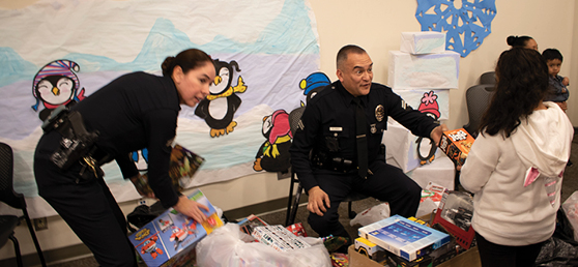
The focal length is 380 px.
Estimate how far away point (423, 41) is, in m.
3.06
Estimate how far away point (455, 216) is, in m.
1.83
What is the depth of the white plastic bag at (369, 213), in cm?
266.2
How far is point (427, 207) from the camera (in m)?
2.46
